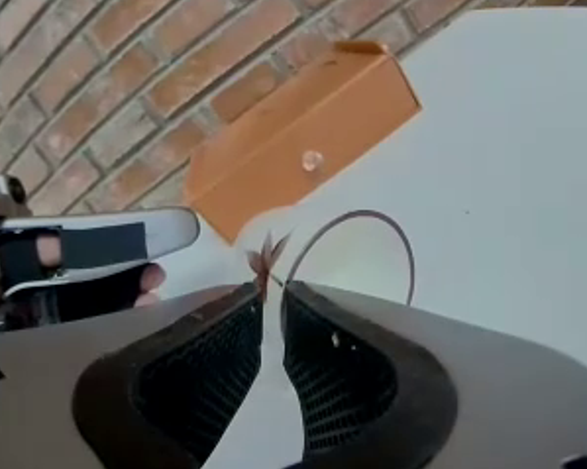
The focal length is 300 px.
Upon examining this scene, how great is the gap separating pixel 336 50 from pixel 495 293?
32.2 centimetres

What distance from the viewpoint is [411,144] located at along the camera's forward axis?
249mm

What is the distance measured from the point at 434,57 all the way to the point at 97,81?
446mm

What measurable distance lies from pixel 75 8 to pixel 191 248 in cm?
35.1

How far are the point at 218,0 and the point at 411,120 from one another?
270mm

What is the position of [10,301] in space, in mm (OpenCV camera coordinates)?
(-134, 43, 115)

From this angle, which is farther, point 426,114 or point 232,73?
point 232,73

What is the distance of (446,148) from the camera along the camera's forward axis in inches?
8.65

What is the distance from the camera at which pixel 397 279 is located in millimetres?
152

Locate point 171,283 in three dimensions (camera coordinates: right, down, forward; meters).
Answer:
(-0.140, 0.063, 0.344)

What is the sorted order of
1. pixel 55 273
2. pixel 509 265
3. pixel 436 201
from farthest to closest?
pixel 436 201, pixel 509 265, pixel 55 273

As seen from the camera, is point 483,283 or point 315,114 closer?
point 483,283

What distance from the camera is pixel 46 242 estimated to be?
11.7 centimetres

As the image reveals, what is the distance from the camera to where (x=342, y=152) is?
27.4 centimetres

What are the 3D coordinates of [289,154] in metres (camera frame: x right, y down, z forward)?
(-0.003, -0.073, 0.266)

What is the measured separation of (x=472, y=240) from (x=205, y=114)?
1.106 feet

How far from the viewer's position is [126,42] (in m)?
0.284

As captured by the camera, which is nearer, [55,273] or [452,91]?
[55,273]

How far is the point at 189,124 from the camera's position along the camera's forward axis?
365mm

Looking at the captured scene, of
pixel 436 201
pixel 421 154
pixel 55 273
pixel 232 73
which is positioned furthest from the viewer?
pixel 232 73

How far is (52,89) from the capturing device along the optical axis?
0.296 metres

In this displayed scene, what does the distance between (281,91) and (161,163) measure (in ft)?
0.656

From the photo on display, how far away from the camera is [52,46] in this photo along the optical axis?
26.2cm
